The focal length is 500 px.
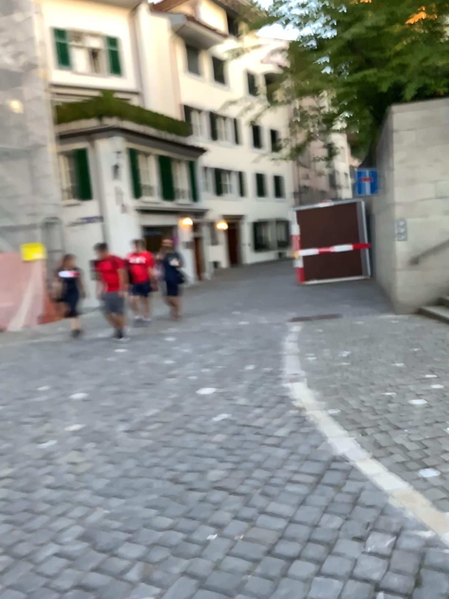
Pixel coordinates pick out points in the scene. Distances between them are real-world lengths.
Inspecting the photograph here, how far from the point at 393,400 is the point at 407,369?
84 cm

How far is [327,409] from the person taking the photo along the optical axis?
409 centimetres

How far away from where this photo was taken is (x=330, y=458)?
318 centimetres

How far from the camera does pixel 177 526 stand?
8.23 ft

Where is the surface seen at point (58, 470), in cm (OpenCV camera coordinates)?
(-109, 117, 331)

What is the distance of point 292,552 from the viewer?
2.23 metres

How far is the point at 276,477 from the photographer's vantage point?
2973 millimetres

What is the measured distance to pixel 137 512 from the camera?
2.69 m

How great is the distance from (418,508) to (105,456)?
2.05 m

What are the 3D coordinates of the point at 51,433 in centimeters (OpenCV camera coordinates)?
(-139, 113, 404)

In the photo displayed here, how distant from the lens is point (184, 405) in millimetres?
4570

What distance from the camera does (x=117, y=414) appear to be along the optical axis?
443 centimetres

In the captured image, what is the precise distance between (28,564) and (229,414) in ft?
6.98

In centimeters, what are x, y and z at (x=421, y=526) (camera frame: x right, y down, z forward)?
(94, 111, 238)

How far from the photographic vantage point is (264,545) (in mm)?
2295
